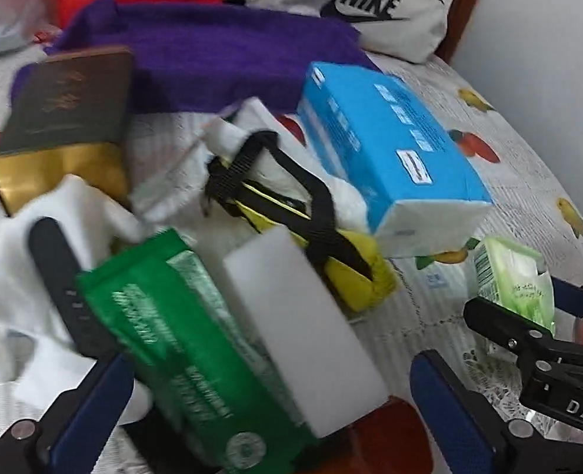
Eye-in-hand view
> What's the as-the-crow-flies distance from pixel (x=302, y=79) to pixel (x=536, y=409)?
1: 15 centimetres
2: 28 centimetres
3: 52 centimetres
2: 28 centimetres
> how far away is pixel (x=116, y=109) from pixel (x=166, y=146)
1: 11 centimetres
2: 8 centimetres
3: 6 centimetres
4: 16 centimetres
2: 8 centimetres
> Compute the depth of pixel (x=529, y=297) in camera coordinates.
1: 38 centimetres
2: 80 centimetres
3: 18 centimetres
3: 18 centimetres
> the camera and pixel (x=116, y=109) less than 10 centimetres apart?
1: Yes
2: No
2: No
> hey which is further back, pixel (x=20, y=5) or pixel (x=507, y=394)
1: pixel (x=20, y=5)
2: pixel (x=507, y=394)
1: pixel (x=20, y=5)
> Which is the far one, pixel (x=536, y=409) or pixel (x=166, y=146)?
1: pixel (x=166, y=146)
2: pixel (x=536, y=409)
1: pixel (x=166, y=146)
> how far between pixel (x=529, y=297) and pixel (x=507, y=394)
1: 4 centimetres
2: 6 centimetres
2: 6 centimetres
